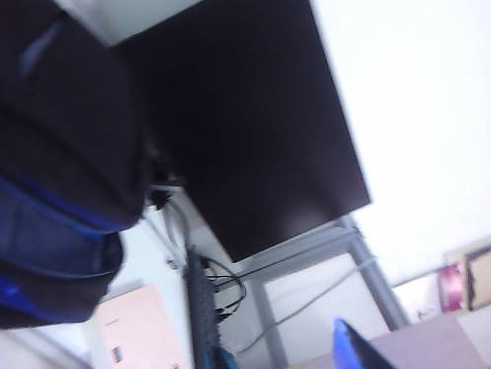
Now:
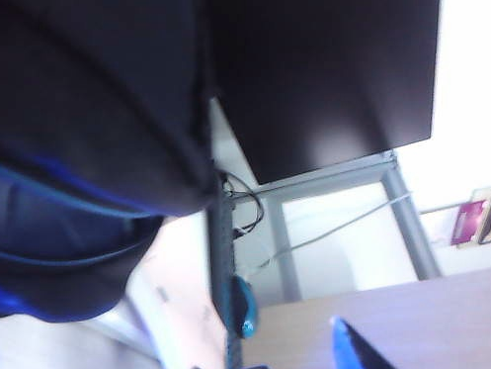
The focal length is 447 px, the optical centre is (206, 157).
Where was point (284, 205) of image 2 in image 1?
[265, 285]
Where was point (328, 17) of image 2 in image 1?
[256, 113]
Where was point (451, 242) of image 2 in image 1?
[443, 311]
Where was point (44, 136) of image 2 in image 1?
[28, 168]
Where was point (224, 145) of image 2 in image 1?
[200, 232]
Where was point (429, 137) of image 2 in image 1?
[369, 201]
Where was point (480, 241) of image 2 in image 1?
[470, 307]
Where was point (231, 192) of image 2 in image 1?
[214, 277]
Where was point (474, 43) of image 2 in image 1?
[390, 121]
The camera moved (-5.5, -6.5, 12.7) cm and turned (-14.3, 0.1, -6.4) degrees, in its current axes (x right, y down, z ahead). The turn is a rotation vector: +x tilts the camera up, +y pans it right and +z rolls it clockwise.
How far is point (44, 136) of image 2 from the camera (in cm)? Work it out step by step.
Match in image 1: (28, 168)
Lens distortion: small
Without the rotation = (28, 168) rotated by (14.3, -0.1, 6.4) degrees = (28, 34)
Disparity in y = 34 − 136 = -102 px
Pixels from centre = 34 − 157 = -123 px
Depth = (focal length × move down − pixels from centre × move ahead) / disparity = (447 × (-6.5) − (-123) × 12.7) / (-102) = (-2905.5 − (-1562.1)) / (-102) = -1343.4 / (-102) = 13.2 cm
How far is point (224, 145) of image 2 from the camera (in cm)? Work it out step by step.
Match in image 1: (200, 232)
Lens distortion: small
Without the rotation = (200, 232) rotated by (14.3, -0.1, 6.4) degrees = (197, 119)
Disparity in x = 197 − 224 = -27 px
Pixels from centre = 197 − 206 = -9 px
Depth = (focal length × move right − pixels from centre × move ahead) / disparity = (447 × (-5.5) − (-9) × 12.7) / (-27) = (-2458.5 − (-114.3)) / (-27) = -2344.2 / (-27) = 86.8 cm
